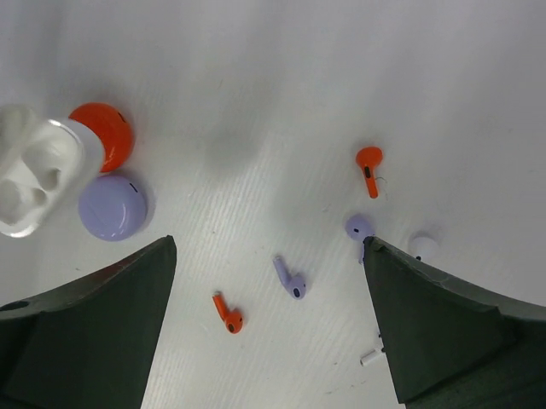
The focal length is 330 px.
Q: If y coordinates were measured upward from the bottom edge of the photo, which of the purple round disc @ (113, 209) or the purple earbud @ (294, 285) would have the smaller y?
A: The purple earbud
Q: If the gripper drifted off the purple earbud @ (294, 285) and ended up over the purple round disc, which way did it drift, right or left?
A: Left
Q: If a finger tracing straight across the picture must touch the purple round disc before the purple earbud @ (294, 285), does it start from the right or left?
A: Left
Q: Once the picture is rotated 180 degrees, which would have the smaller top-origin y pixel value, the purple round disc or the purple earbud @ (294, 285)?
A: The purple earbud
